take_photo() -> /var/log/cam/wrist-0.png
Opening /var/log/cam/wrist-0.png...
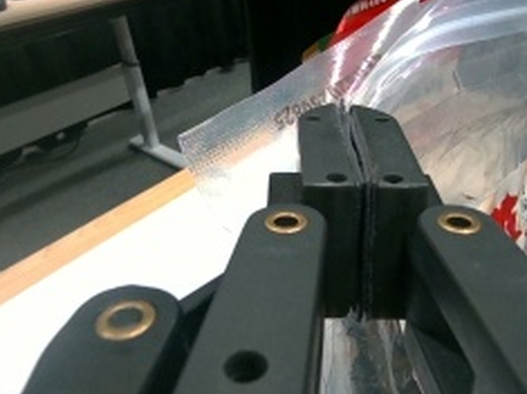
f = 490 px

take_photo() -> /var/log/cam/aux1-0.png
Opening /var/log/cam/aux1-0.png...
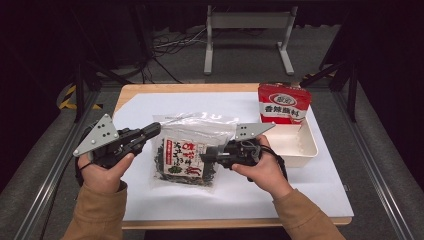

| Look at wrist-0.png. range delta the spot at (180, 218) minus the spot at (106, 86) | -1.33 m |
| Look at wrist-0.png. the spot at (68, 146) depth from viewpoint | 2.27 m |
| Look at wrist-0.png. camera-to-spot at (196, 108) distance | 2.46 m |
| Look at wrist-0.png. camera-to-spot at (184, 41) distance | 2.64 m |
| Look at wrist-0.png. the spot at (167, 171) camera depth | 1.98 m |
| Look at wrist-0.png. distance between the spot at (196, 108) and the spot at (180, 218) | 1.98 m |
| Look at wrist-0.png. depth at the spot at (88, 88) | 1.83 m |
